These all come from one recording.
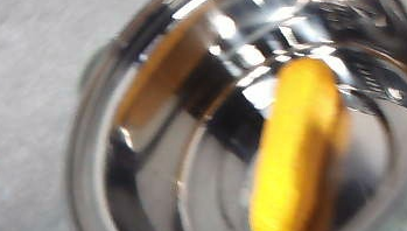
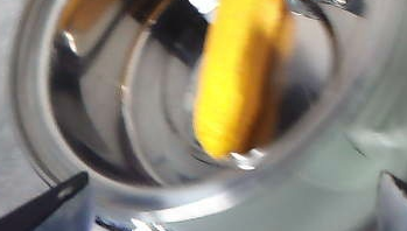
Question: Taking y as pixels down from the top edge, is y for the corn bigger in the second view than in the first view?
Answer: No

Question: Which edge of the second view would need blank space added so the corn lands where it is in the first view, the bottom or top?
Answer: Top

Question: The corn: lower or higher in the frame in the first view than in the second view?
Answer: Lower

